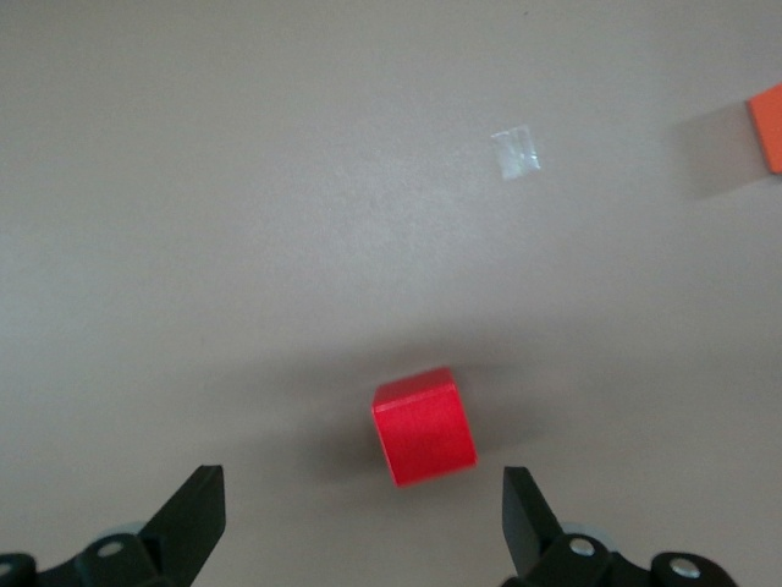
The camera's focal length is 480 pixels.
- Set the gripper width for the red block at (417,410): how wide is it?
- 0.048 meters
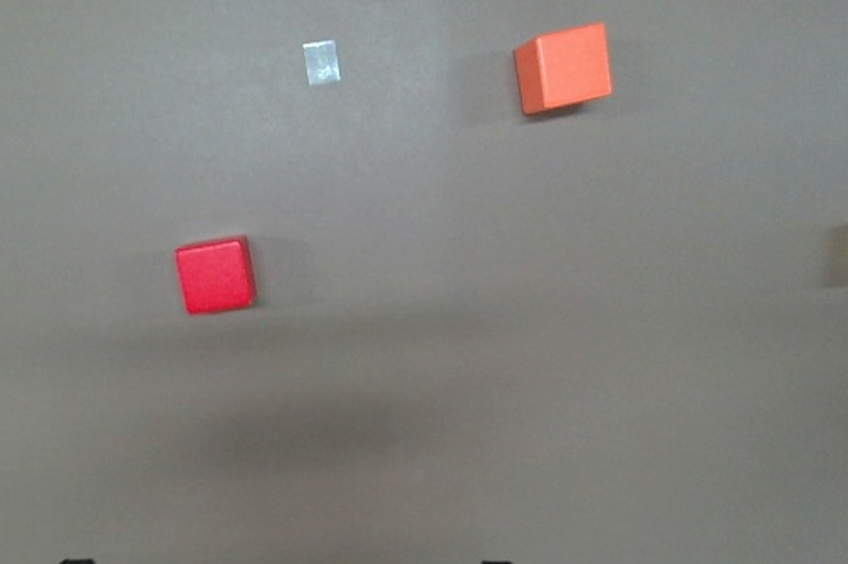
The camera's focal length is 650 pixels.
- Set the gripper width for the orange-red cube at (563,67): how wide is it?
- 0.061 meters
